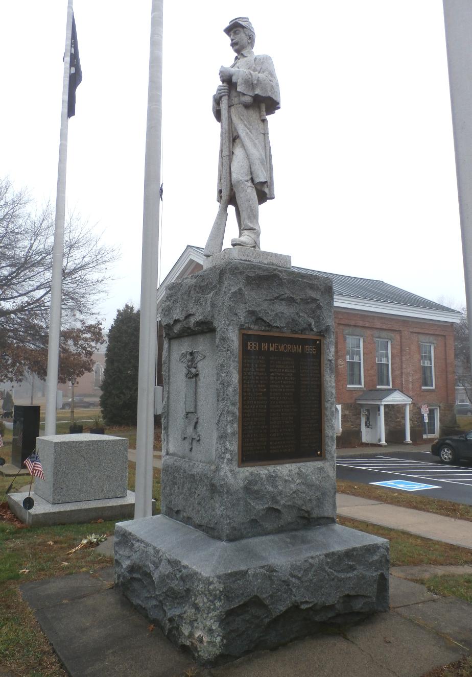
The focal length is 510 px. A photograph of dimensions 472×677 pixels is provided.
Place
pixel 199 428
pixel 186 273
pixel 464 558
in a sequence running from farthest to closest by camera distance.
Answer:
pixel 186 273, pixel 464 558, pixel 199 428

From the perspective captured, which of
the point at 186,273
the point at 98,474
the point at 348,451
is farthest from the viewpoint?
the point at 186,273

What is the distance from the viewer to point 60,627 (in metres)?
3.81

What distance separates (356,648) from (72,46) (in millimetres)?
15032

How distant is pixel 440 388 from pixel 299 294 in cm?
2482

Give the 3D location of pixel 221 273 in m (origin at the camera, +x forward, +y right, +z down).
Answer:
(4.07, -0.11, -0.52)

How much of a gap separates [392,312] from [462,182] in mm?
22120

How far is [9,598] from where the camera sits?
14.7 ft

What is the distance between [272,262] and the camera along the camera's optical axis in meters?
4.42

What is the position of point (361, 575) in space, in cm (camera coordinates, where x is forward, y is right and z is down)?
(394, 97, 184)

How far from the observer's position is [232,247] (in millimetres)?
4363

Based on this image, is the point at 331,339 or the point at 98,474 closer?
the point at 331,339

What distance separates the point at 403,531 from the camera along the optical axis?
7.37 meters

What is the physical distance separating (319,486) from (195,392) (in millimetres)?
1319

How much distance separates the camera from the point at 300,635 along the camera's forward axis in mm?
3643

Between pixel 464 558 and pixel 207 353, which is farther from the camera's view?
pixel 464 558

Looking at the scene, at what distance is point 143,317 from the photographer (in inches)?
274

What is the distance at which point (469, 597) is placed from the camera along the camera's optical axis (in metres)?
4.62

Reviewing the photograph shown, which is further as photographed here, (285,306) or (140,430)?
(140,430)

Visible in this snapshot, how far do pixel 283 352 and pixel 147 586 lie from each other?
2.15m

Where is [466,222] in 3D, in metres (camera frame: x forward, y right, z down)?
(3.50, 1.59, -0.80)

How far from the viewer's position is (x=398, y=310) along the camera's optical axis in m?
25.1

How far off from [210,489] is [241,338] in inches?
47.8
